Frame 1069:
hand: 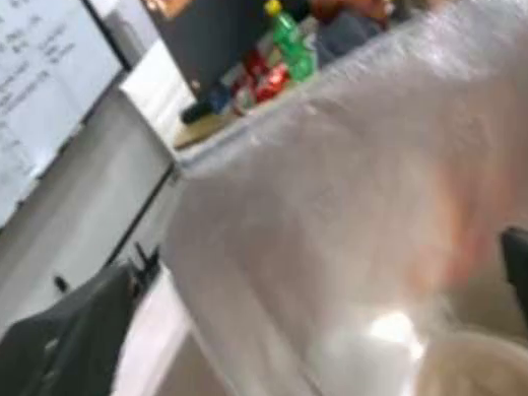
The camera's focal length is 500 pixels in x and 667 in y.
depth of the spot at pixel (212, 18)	4.2ft
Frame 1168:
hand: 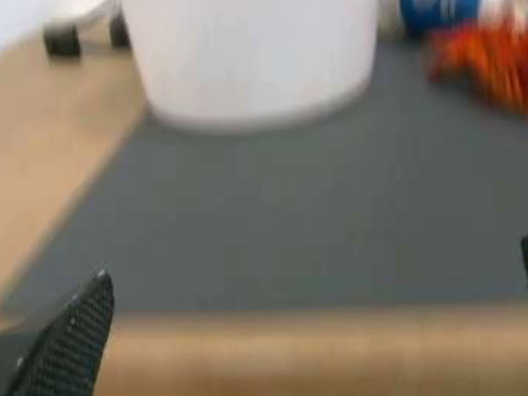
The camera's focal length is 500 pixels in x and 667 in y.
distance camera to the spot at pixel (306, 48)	1.0ft
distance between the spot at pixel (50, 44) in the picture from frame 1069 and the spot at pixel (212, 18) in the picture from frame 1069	5.2ft
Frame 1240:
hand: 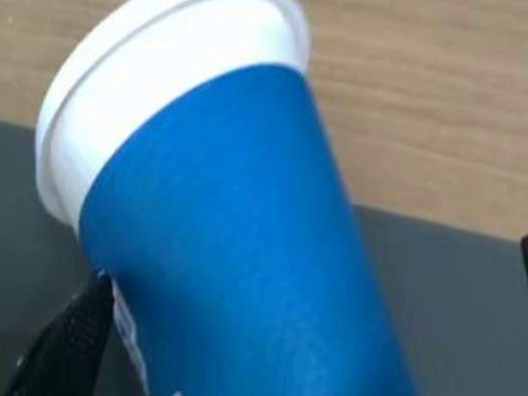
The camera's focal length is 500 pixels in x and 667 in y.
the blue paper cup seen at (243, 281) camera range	0.4ft
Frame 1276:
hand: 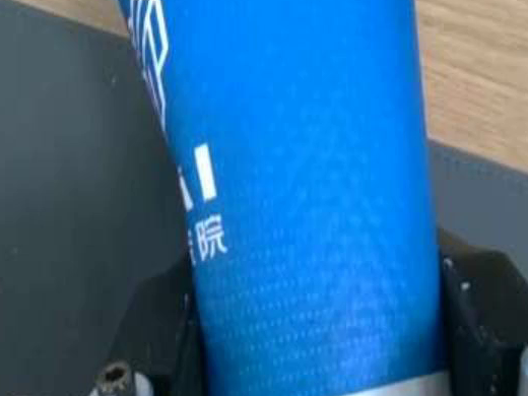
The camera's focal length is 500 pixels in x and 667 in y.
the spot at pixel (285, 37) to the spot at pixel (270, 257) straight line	0.1ft
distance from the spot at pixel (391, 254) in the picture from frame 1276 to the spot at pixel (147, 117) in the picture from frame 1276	0.3ft
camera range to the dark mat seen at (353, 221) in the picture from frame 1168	0.8ft
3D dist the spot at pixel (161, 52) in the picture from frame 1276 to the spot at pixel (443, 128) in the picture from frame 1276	0.4ft
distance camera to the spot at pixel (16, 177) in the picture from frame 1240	0.7ft
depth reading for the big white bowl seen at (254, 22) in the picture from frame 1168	1.0ft
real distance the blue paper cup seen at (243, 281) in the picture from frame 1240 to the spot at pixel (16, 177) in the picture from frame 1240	0.5ft
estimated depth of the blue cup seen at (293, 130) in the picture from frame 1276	0.3ft
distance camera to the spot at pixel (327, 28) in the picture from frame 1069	4.1ft
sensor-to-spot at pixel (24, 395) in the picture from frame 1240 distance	0.3ft
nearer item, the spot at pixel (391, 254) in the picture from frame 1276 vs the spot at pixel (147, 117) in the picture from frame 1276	The spot at pixel (391, 254) in the picture from frame 1276
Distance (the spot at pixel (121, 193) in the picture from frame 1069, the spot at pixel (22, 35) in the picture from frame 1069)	2.7ft
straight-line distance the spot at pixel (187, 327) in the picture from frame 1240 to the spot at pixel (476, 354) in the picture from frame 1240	0.4ft
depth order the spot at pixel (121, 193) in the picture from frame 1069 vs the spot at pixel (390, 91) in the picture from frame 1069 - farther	The spot at pixel (121, 193) in the picture from frame 1069
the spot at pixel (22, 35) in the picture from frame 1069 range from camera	8.0ft
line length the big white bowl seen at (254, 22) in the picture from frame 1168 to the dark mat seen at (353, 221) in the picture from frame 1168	0.4ft
